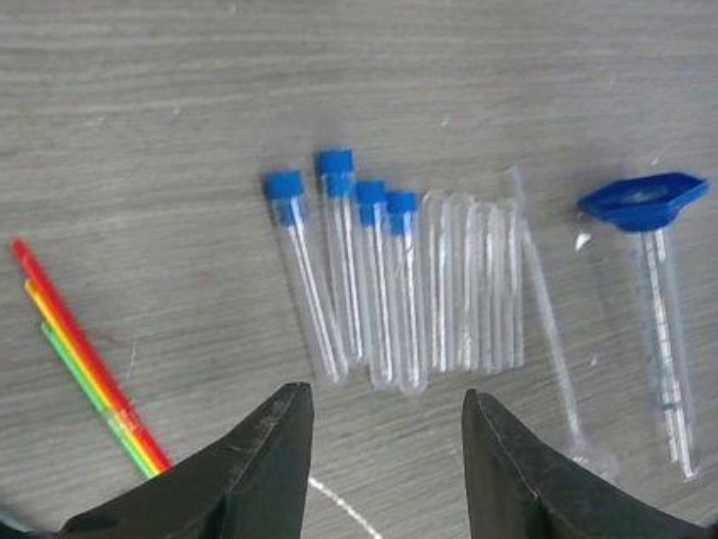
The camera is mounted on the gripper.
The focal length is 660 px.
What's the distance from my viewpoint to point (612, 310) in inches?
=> 13.4
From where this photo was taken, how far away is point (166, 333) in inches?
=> 9.2
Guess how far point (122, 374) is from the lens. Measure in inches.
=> 9.0
